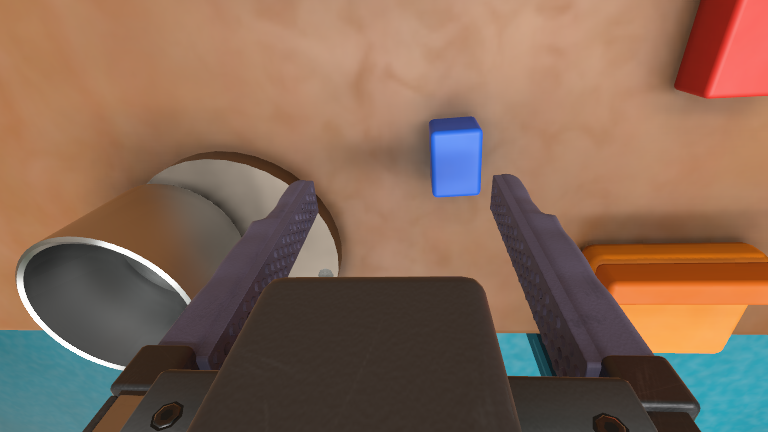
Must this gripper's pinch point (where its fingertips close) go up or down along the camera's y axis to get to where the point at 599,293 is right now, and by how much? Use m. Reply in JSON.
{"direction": "down", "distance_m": 0.030}

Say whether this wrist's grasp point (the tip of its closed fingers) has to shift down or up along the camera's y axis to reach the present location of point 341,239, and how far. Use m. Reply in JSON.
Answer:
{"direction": "down", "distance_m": 0.028}

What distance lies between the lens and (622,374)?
0.069m

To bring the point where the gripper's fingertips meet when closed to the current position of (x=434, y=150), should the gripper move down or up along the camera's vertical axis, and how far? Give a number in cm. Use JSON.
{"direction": "up", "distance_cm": 2.6}

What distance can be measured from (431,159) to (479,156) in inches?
1.03

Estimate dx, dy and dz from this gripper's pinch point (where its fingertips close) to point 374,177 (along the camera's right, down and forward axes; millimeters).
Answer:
(-15, -15, 73)

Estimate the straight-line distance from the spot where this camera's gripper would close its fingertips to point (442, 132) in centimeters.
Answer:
4.9

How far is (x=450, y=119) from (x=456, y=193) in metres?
0.044

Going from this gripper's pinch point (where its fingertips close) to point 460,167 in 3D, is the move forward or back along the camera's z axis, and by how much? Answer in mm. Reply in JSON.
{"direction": "forward", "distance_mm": 34}

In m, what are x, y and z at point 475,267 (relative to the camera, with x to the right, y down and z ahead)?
(0.069, 0.039, 0.272)

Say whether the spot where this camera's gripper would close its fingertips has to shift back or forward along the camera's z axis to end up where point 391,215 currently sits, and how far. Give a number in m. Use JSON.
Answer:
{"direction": "forward", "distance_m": 0.087}

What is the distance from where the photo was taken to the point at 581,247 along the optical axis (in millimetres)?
257

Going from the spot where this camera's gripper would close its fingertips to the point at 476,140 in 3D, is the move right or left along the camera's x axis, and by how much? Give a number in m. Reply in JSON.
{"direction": "right", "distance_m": 0.041}

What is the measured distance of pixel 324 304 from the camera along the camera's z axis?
4.6 cm

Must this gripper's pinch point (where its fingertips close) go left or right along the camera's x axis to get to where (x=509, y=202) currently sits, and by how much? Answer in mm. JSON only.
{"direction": "right", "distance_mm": 39}

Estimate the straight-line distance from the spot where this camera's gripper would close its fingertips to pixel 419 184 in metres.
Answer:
0.076

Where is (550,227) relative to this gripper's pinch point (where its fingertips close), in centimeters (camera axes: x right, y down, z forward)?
(4.6, 1.4, -5.0)

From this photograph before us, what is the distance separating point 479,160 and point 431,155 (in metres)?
0.026

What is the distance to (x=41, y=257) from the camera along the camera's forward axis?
0.639 ft

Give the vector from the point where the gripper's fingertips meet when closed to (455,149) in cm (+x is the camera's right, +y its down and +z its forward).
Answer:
(3.1, -2.6, 2.9)
